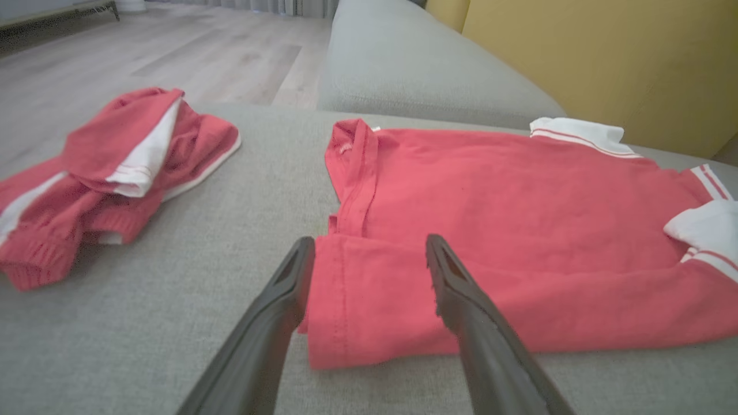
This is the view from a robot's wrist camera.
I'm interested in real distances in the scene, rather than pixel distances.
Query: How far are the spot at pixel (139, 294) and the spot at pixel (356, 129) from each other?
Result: 19.8 cm
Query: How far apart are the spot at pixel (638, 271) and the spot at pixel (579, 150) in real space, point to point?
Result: 17.8 cm
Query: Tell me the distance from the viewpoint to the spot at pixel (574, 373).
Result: 15.3 cm
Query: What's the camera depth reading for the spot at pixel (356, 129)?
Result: 25.1 cm
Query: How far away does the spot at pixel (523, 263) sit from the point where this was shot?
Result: 19.7 cm
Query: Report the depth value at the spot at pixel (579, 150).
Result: 32.6 cm
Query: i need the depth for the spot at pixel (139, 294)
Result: 15.9 cm
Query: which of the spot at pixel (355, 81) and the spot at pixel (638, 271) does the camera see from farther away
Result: the spot at pixel (355, 81)
